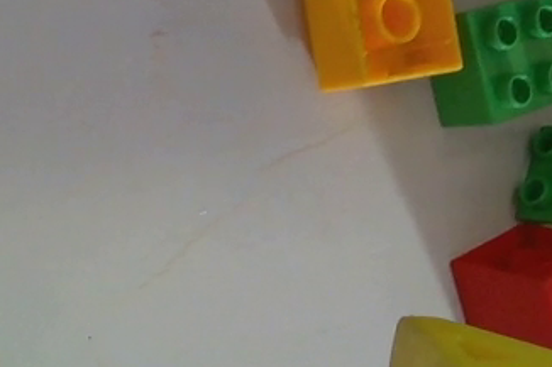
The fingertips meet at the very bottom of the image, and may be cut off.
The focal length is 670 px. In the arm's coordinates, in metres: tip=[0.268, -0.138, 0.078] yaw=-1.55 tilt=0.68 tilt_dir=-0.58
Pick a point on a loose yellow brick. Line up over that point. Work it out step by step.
Loose yellow brick: pixel (380, 17)
Spot straight below the gripper: (77, 285)
Gap right in the image ~ 0.069 m
Gap up in the image ~ 0.062 m
Image right, in the arm's axes = (cos(yaw), sin(yaw)) = (cos(-1.55), sin(-1.55)) = (0.021, -1.000)
Image up, in the arm's axes = (-sin(yaw), cos(yaw)) = (1.000, 0.021)
Move = gap right * image right + gap up * image up = 0.069 * (0.021, -1.000) + 0.062 * (1.000, 0.021) = (0.063, -0.068) m
New position = tip + move = (0.268, -0.138) + (0.063, -0.068) = (0.331, -0.206) m
Length of the move = sqrt(0.063**2 + (-0.068)**2) = 0.093 m
Lined up to begin with (within 0.02 m)? 0.093 >= 0.02, so no
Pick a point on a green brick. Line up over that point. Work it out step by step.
Green brick: pixel (535, 48)
Spot straight below the gripper: (77, 285)
Gap right in the image ~ 0.126 m
Gap up in the image ~ 0.058 m
Image right, in the arm's axes = (cos(yaw), sin(yaw)) = (cos(-1.55), sin(-1.55)) = (0.021, -1.000)
Image up, in the arm's axes = (-sin(yaw), cos(yaw)) = (1.000, 0.021)
Move = gap right * image right + gap up * image up = 0.126 * (0.021, -1.000) + 0.058 * (1.000, 0.021) = (0.061, -0.125) m
New position = tip + move = (0.268, -0.138) + (0.061, -0.125) = (0.329, -0.263) m
Length of the move = sqrt(0.061**2 + (-0.125)**2) = 0.139 m
Lined up to begin with (within 0.02 m)? 0.139 >= 0.02, so no
